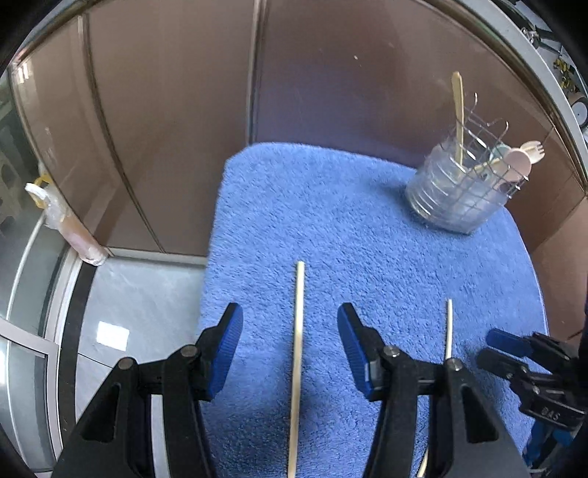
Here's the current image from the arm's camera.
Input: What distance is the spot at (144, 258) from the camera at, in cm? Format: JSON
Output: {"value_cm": 62.3}
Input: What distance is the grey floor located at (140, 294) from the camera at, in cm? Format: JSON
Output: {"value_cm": 59.1}
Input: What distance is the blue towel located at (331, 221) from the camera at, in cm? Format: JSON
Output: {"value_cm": 23.3}
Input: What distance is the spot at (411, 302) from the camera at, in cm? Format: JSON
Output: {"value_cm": 19.5}
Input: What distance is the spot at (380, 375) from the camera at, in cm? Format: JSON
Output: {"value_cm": 6.7}
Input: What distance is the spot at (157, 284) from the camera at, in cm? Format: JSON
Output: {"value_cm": 62.0}
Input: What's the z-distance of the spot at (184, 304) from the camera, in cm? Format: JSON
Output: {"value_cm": 60.6}
